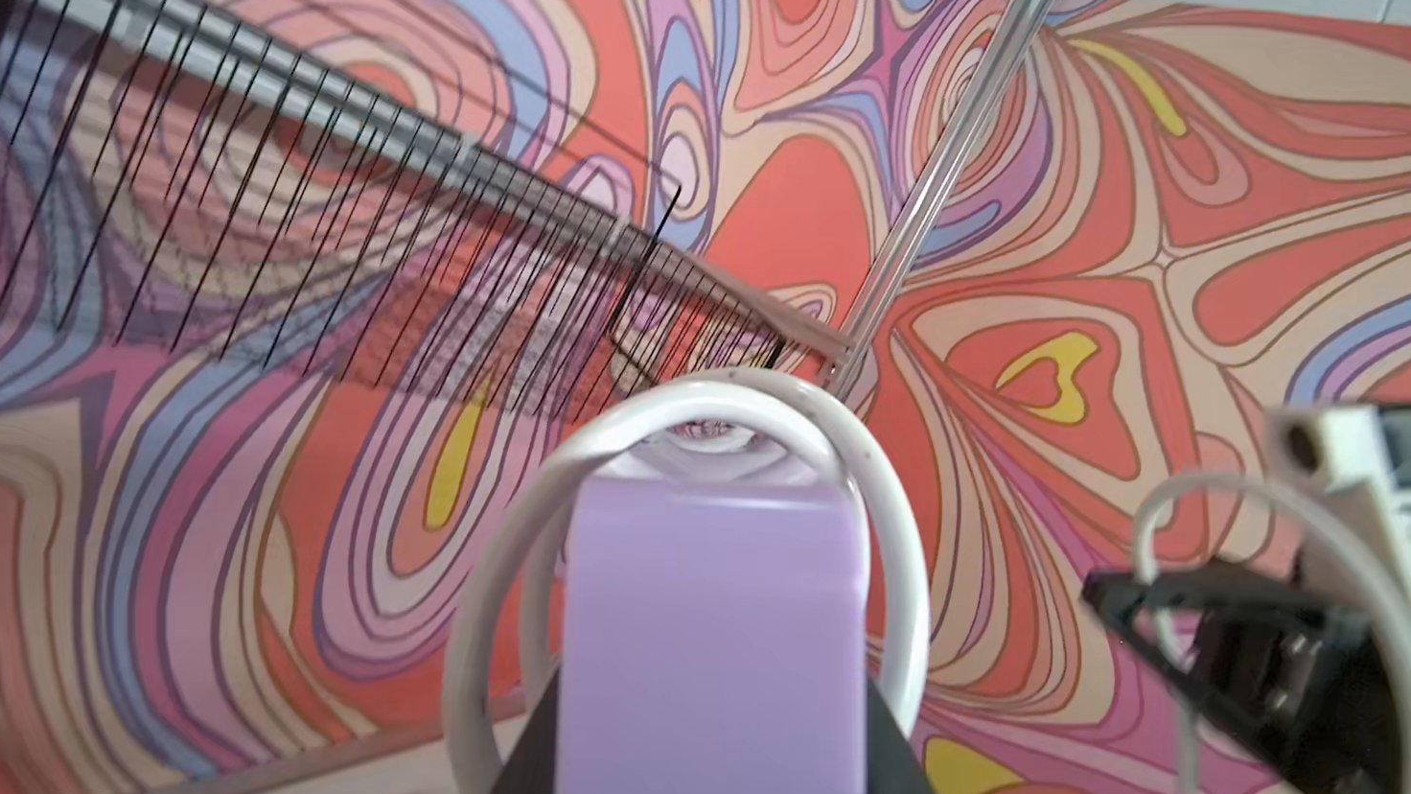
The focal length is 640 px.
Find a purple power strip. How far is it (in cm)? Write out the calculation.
Position in the image: (711, 740)
Edges: (560, 687), (865, 691)
Span in pixels = sqrt((865 - 560)^2 + (691 - 687)^2) = 305 px
Real span: about 3.5 cm
Distance = focal length * real span / span in pixels = 640 * 3.5 / 305 = 7.3 cm
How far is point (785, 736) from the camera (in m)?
0.07
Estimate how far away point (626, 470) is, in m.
0.09
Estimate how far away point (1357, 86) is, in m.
0.60
